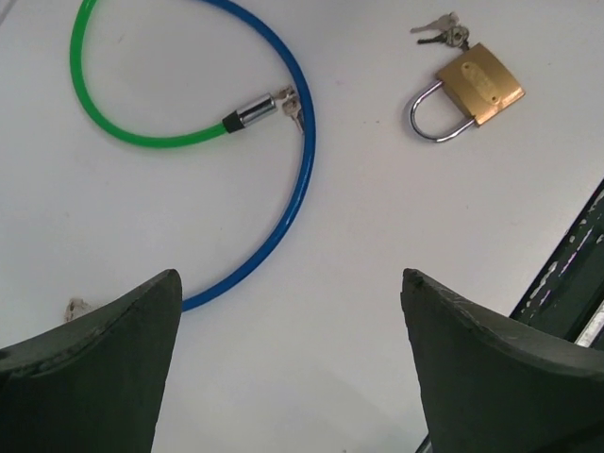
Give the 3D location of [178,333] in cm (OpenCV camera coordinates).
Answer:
(-13.0, 11.3, 42.6)

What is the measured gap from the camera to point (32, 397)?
0.06 metres

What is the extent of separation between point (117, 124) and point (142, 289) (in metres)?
0.42

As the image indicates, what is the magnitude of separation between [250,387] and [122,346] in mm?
336

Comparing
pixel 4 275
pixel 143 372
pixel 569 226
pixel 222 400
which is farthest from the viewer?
pixel 4 275

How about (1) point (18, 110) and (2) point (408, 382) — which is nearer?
(2) point (408, 382)

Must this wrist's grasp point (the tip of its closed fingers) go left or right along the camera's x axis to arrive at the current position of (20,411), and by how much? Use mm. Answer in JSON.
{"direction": "left", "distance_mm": 39}

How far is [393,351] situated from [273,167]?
218mm

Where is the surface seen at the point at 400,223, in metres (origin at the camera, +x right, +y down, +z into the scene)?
(0.095, -0.003, 0.394)

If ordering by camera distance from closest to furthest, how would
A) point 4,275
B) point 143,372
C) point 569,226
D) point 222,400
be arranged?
1. point 143,372
2. point 569,226
3. point 222,400
4. point 4,275

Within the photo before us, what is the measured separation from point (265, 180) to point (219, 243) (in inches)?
3.26

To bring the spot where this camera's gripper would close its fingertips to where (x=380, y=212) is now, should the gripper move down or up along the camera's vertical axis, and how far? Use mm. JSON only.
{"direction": "up", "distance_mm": 32}

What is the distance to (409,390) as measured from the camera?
374mm

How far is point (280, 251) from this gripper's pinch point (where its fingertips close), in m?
0.27

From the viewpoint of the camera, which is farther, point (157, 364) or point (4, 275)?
point (4, 275)

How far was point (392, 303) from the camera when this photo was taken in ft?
1.27

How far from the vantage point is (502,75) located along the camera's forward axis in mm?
375

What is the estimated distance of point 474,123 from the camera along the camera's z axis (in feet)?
1.26

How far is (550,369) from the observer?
6.2 centimetres

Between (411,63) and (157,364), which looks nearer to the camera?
(157,364)

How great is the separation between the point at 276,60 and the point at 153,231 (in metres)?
0.23

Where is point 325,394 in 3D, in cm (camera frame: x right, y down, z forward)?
(2.2, 16.2, 38.8)

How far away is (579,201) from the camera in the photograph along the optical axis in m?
0.36

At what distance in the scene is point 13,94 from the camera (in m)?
0.51

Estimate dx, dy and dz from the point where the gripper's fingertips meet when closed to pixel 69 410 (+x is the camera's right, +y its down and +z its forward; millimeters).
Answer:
(-39, 15, -76)

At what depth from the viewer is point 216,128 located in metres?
0.43

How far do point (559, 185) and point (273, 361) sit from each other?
31.5 centimetres
